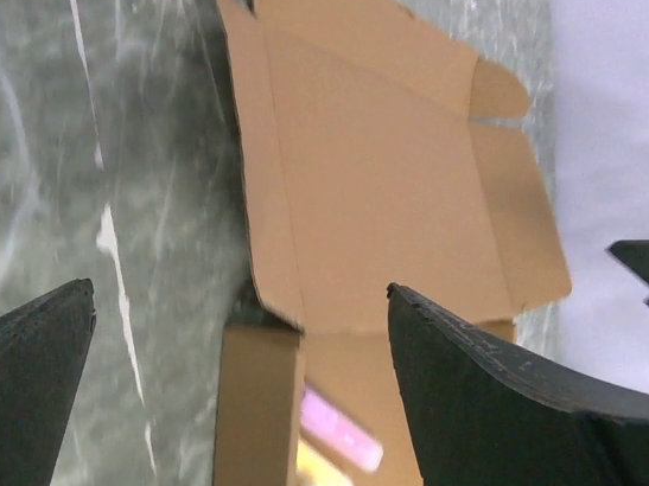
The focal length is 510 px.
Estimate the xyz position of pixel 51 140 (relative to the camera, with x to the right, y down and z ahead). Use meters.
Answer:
(-0.120, -0.045, 0.211)

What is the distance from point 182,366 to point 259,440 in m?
0.056

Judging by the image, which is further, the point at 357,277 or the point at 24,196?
the point at 357,277

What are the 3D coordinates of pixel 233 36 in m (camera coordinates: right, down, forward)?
(-0.045, -0.102, 0.246)

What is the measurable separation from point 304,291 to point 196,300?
6.2 cm

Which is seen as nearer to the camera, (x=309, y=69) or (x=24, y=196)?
(x=24, y=196)

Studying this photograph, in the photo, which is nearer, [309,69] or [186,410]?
[186,410]

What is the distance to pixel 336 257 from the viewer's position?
0.947 ft

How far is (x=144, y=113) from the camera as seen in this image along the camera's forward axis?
0.802 ft

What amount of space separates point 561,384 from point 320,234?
20.7cm

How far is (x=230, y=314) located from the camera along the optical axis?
294 millimetres

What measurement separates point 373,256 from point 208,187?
10.8cm

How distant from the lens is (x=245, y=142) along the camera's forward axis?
225mm

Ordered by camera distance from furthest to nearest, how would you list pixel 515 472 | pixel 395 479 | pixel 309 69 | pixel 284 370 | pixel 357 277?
pixel 395 479 > pixel 309 69 > pixel 357 277 > pixel 284 370 > pixel 515 472

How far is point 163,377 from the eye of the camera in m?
0.261

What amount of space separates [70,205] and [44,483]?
0.460 ft

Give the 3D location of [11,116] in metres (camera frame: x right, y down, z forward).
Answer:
(-0.131, -0.053, 0.198)

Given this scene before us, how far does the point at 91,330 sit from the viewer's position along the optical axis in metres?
0.143

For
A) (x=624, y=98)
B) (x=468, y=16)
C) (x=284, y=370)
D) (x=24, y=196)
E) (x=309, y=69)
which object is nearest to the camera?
(x=24, y=196)

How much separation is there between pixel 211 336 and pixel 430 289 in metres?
0.152

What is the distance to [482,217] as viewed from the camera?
1.470ft

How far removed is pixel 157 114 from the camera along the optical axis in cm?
25.0

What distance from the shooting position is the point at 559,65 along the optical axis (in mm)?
706
